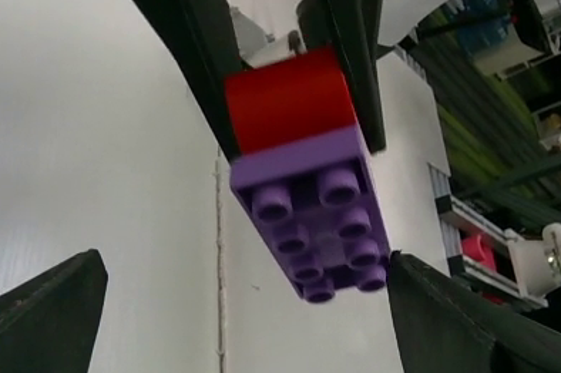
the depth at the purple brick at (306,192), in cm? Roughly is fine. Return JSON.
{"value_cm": 13}
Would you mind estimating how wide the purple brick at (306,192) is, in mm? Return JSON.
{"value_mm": 30}
